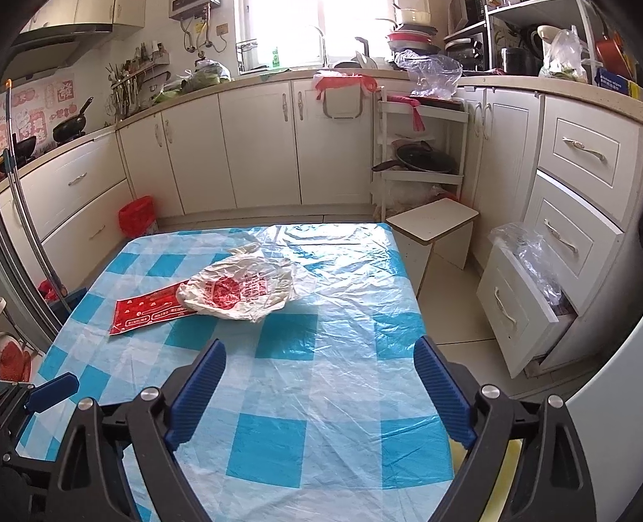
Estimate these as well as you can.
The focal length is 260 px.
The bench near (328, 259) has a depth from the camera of 33.2 cm.
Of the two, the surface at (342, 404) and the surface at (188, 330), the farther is the surface at (188, 330).
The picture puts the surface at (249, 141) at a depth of 114.0 cm.
